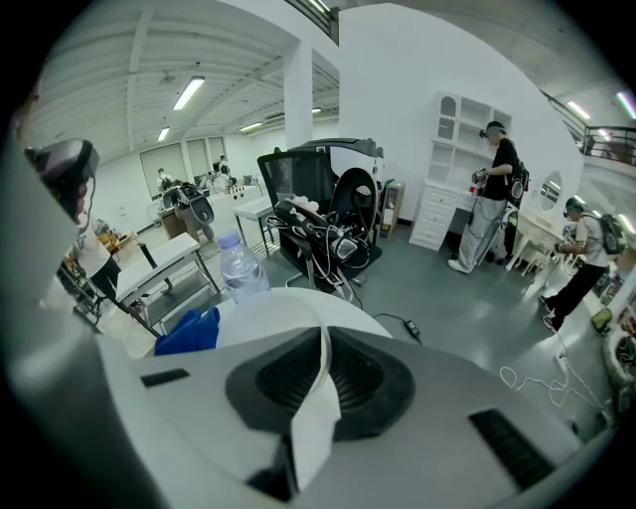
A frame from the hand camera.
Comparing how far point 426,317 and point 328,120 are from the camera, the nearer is point 426,317.
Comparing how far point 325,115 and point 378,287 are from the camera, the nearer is point 378,287.
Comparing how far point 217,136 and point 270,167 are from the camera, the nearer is point 270,167.
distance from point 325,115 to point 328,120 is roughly 0.20 m
